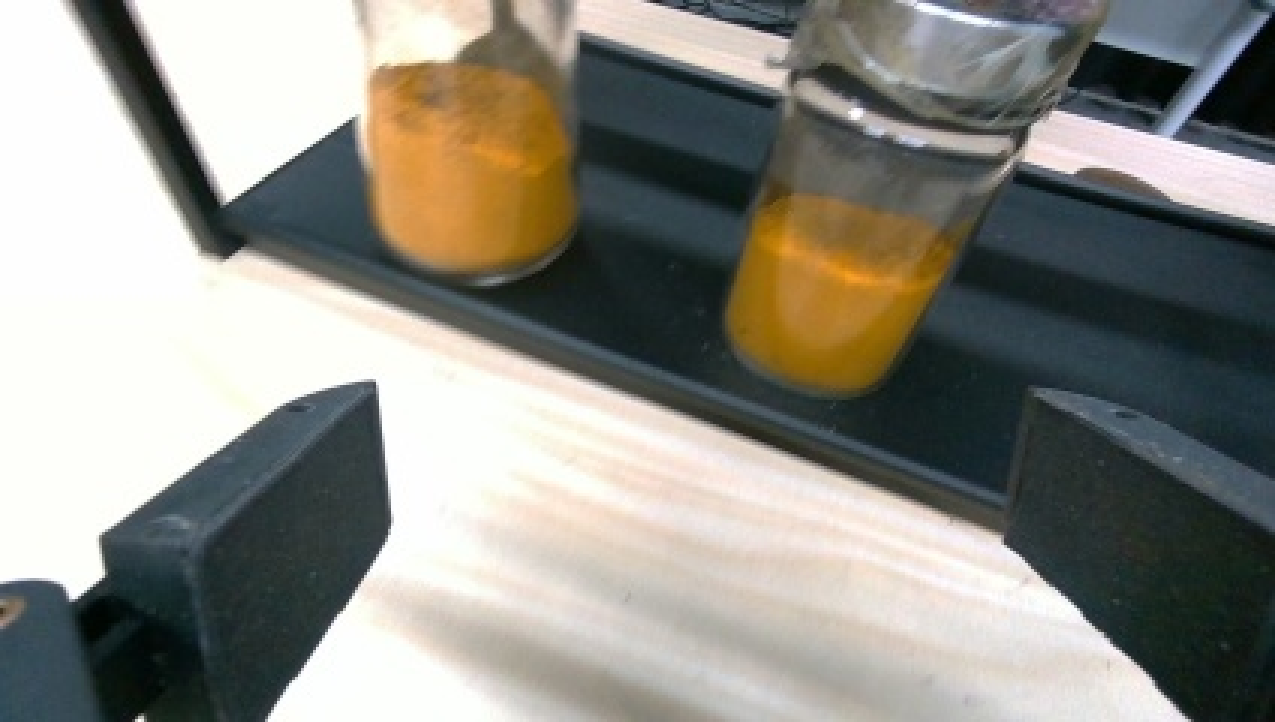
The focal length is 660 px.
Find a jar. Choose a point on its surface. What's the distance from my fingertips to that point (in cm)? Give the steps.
Where the fingertips would meet: at (688, 398), depth ≈ 11.2 cm
Jar: at (467, 124), depth ≈ 16.8 cm
Forward = object depth − fingertip depth = 16.8 − 11.2 = 5.6 cm
Right of the fingertips ≈ -5.2 cm
Down from the fingertips ≈ -6.7 cm
Distance = √(forward² + right² + down²) = √(5.6² + (-5.2)² + (-6.7)²) = 10.2 cm
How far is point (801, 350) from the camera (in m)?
0.183
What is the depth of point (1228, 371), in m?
0.223
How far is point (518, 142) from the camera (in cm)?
17.6
